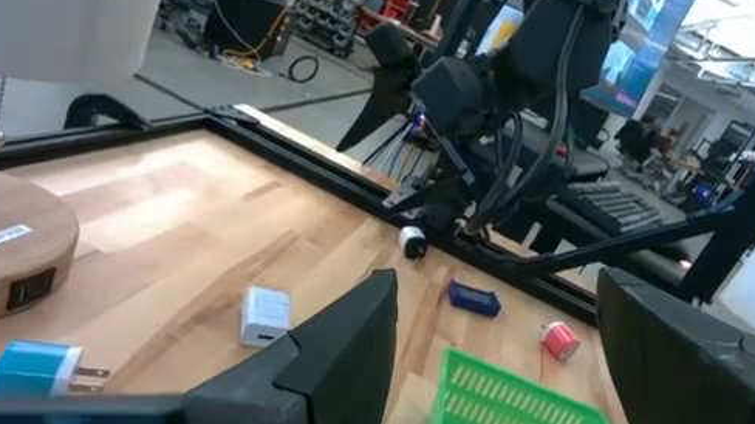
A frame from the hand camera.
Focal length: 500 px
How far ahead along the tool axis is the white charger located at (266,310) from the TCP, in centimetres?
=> 25.1 cm
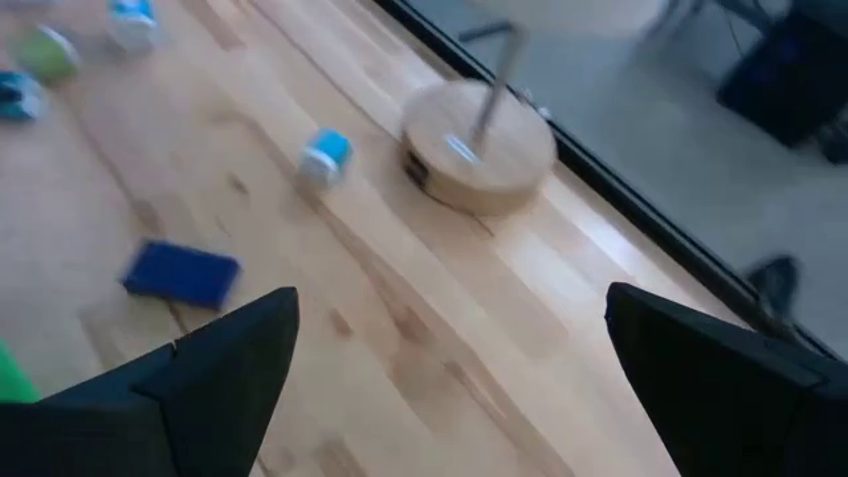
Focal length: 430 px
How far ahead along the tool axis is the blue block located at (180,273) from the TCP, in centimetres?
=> 15.2 cm
